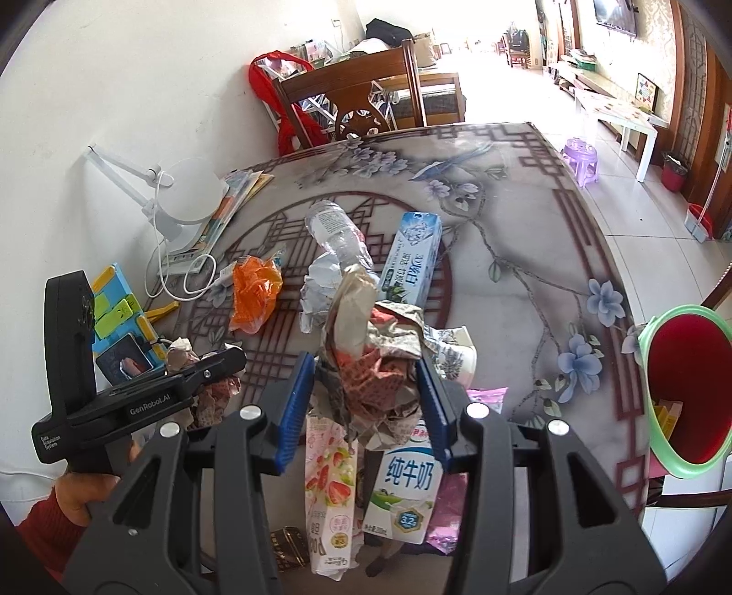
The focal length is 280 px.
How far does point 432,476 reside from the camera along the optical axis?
7.09 inches

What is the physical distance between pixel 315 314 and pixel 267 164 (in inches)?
23.09

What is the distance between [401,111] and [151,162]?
1722mm

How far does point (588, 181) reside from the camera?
124.1 cm

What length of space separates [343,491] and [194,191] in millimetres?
609

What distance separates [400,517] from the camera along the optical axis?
16.5cm

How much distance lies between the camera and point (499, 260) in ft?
1.047

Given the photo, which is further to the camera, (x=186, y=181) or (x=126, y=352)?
(x=186, y=181)

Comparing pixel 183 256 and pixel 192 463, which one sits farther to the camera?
pixel 183 256

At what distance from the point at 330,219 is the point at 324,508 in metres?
0.327

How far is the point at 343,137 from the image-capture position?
2.506 feet

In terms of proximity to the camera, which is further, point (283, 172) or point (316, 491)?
point (283, 172)

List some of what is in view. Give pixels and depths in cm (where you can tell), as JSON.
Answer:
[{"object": "red bin", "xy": [686, 394]}, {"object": "crumpled newspaper ball", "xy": [375, 357], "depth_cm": 10.7}, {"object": "milk carton", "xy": [403, 485], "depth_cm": 18.1}, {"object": "strawberry snack packet", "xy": [330, 494], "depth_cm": 17.0}]

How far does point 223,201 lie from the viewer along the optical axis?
1.888 feet

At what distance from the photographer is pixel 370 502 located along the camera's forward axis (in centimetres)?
17.8

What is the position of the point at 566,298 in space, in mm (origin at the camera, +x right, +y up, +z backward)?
(231, -13, -261)

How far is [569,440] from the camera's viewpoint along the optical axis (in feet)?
0.180

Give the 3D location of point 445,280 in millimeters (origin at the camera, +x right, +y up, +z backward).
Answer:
(98, 8, -326)
